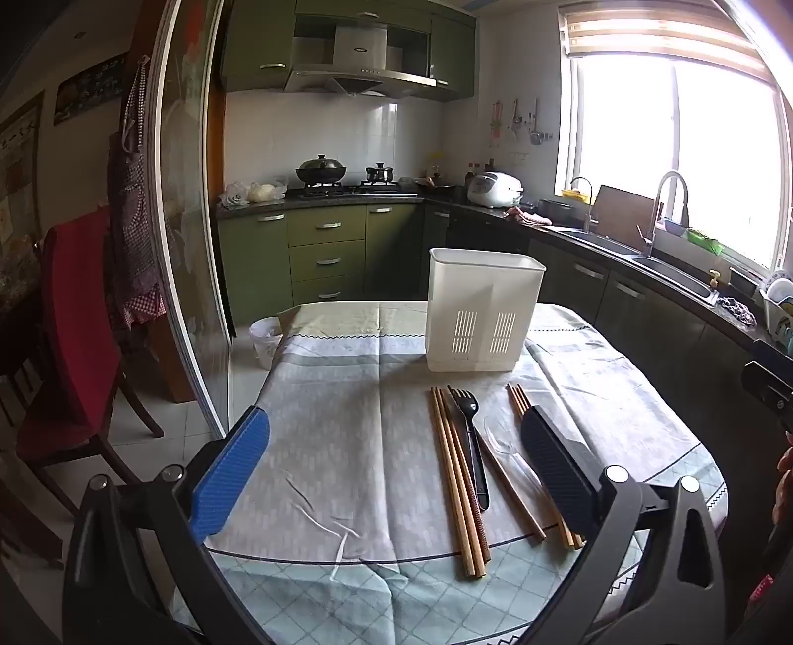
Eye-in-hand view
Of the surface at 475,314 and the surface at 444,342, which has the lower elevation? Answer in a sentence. Of the surface at 475,314 and the surface at 444,342, the surface at 444,342 is lower.
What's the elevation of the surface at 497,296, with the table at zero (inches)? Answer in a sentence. The surface at 497,296 is 4.7 in above the table.
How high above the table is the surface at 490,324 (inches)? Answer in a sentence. The surface at 490,324 is 3.2 in above the table.
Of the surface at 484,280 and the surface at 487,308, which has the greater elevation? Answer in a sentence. The one that's higher is the surface at 484,280.
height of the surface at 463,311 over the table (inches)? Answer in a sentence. Relative to the table, the height of the surface at 463,311 is 3.8 in.
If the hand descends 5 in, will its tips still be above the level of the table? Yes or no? yes
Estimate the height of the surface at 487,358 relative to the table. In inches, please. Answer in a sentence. Relative to the table, the height of the surface at 487,358 is 1.0 in.
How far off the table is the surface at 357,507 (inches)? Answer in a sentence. Relative to the table, the height of the surface at 357,507 is 0.0 in.
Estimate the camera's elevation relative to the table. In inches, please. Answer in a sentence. The lens's height over the table is 10.2 in.
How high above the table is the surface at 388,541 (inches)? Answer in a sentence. The surface at 388,541 is 0.0 in above the table.
